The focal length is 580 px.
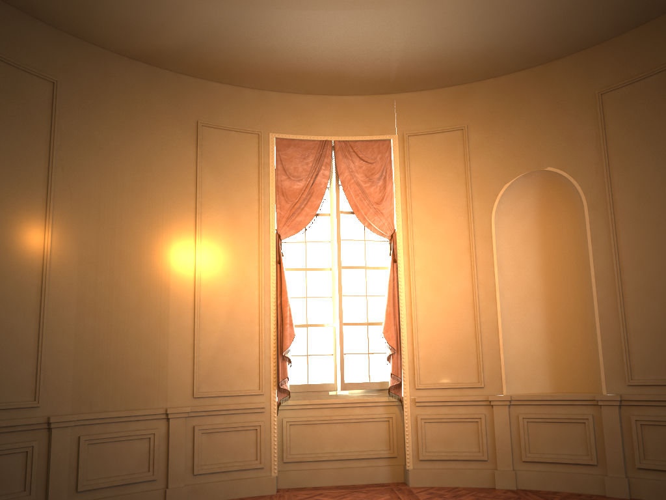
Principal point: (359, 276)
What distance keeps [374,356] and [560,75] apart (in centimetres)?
350

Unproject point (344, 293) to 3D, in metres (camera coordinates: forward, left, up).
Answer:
(6.28, 0.17, -0.19)

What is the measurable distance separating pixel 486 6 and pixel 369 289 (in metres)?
3.00

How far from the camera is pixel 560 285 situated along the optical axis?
608 centimetres

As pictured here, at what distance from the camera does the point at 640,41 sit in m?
5.36

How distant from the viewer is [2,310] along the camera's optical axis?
4.48 metres

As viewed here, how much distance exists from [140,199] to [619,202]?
14.8 ft

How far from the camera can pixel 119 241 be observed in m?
5.33

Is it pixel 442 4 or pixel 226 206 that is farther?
pixel 226 206

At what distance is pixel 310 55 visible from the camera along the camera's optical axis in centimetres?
571

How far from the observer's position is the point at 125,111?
5.54 meters

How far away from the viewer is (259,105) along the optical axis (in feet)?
20.7

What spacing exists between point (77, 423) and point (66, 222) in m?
1.71

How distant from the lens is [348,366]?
616 cm

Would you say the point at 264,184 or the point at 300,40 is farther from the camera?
the point at 264,184

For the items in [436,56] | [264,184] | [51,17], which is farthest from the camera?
[264,184]

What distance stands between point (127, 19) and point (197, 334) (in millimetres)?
2903

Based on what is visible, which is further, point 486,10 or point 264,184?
point 264,184

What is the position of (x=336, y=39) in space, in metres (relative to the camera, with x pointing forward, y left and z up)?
(5.45, 0.22, 2.24)

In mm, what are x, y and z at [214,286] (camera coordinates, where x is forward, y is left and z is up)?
(5807, 1457, -95)

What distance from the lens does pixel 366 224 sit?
250 inches

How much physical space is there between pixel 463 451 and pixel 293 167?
348cm

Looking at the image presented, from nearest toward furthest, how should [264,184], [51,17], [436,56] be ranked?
1. [51,17]
2. [436,56]
3. [264,184]
